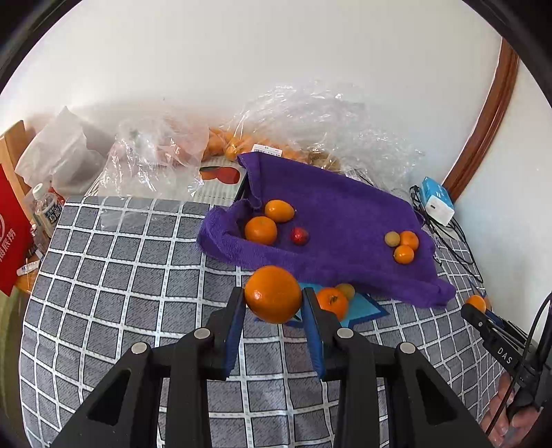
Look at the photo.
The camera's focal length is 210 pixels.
depth of the purple towel at (345, 220)
I need it in cm. Digits only. 33.4
Taking pixel (214, 371) as the reference, how far behind it is pixel (362, 149) in depth in cm? Digits only. 34.3
What's the camera's distance to the small red fruit at (299, 236) in cm? Digits only. 26.7
Work out how far pixel (381, 175) is from the camera's viewpoint. I need it in cm. Digits only. 44.4
Pixel (298, 276) is it farther from camera than pixel (416, 188)? Return a boolean. false
How much distance separates the camera from pixel (119, 225) in cm? Digits only. 23.1
How far are pixel (214, 371) and the purple towel at (345, 220) from each other in cm? Digits only. 31.5
How far is pixel (450, 253) from where the picture was taken in cm? Digits only. 36.9
